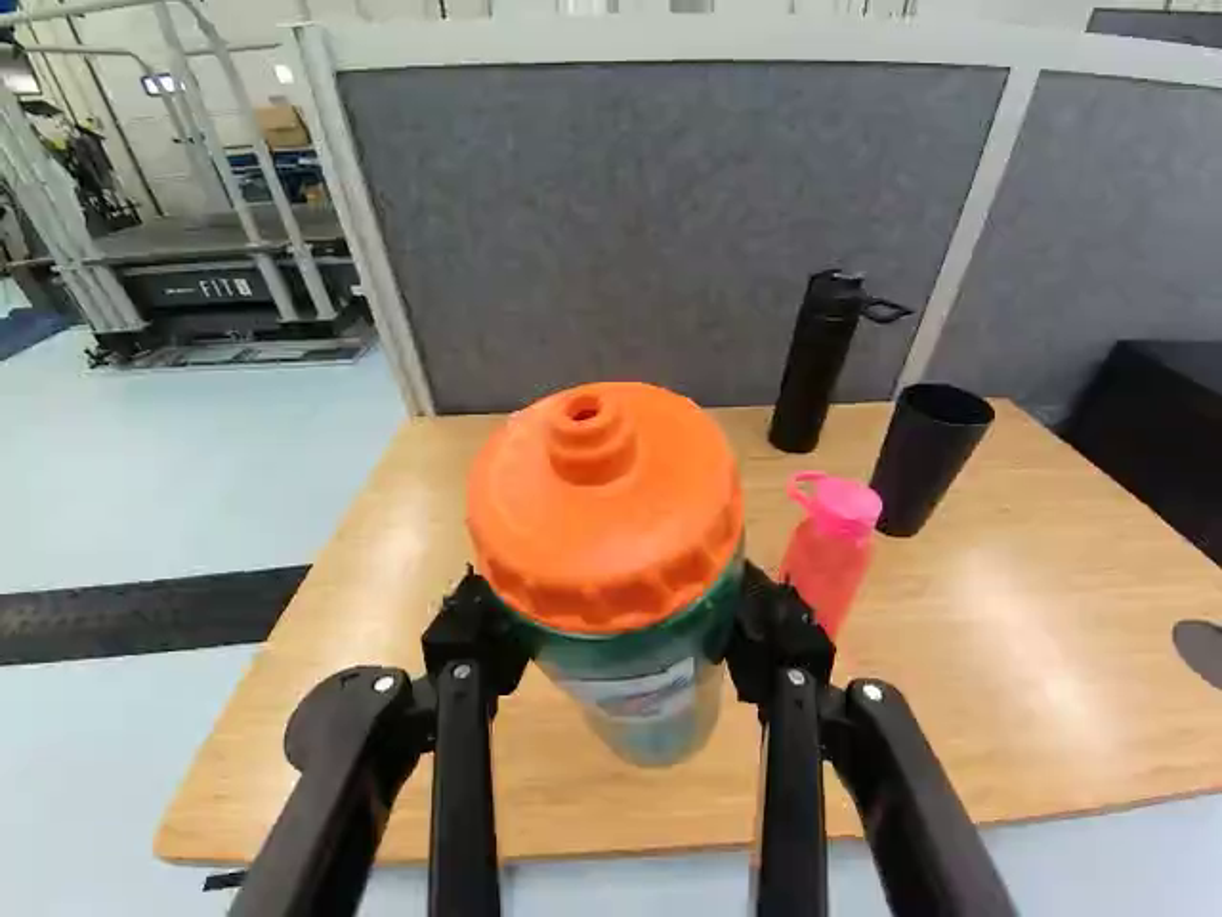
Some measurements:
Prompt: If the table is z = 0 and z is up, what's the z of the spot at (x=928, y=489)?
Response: around 7.9 centimetres

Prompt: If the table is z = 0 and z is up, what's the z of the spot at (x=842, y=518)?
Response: around 16.1 centimetres

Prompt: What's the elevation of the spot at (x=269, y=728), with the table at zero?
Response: around 0.0 centimetres

